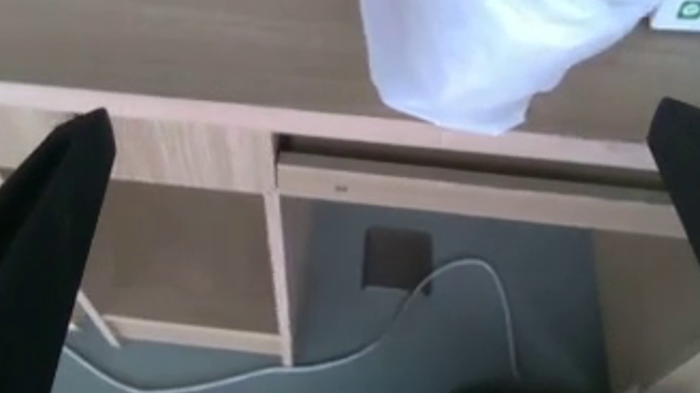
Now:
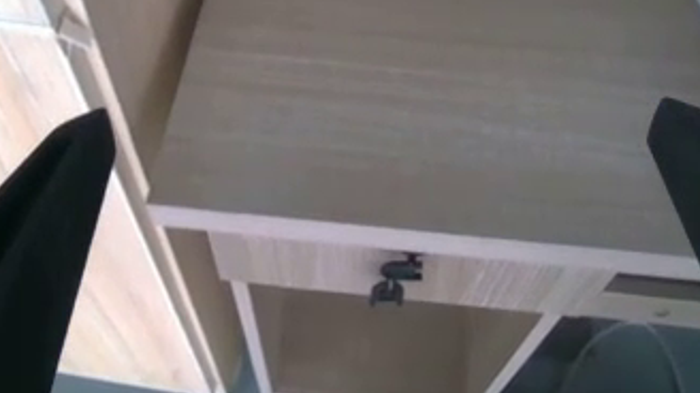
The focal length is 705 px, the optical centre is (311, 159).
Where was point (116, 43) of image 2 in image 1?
out of view
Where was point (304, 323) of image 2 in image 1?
[141, 253]
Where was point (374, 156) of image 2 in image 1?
[41, 28]
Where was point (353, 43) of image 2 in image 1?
out of view
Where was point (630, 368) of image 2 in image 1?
[462, 301]
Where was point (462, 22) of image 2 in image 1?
out of view
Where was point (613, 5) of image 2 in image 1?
out of view
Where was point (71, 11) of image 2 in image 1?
out of view
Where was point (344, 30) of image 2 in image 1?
out of view
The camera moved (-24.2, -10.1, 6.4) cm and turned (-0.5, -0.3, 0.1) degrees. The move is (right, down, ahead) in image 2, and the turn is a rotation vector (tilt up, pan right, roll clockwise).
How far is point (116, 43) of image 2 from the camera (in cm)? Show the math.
Match in image 1: out of view, so can't triangulate
Depth ≈ 43.6 cm
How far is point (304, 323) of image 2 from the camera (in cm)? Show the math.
Match in image 1: (141, 253)
Lens distortion: small
With the camera's turn undone = (141, 253) rotated by (0.5, 0.3, -0.1) degrees = (145, 247)
Shift in x = 145 − 304 = -159 px
Pixels from centre = 145 − 311 = -166 px
Depth = (focal length × move right − pixels from centre × move ahead) / shift = (705 × (-24.2) − (-166) × 6.4) / (-159) = (-17061 − (-1062.4)) / (-159) = -15998.6 / (-159) = 100.6 cm
